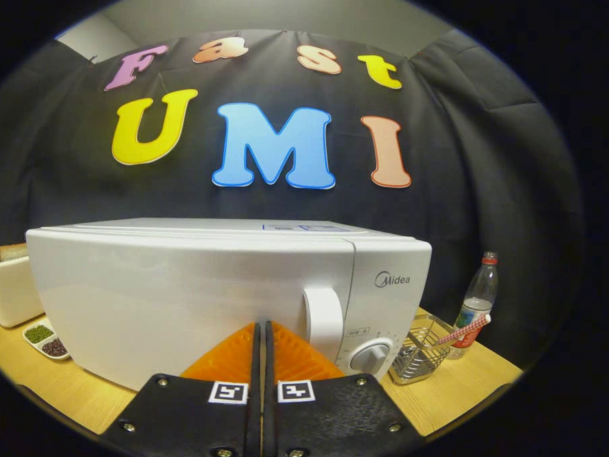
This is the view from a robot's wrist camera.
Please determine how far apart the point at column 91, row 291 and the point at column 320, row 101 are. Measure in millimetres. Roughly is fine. Around 759 millimeters.
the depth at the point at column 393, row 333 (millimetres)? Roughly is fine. Around 149 millimeters.
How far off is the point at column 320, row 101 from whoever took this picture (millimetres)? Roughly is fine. Around 600 millimeters.
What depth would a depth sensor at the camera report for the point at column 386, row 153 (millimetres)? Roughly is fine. Around 637 millimeters.
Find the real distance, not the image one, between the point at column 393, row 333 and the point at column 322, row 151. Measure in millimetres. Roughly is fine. Around 556 millimeters.
